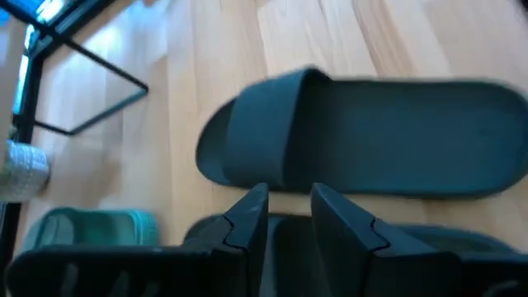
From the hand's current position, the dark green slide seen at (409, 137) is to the right.
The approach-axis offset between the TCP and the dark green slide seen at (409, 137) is 7.6 cm.
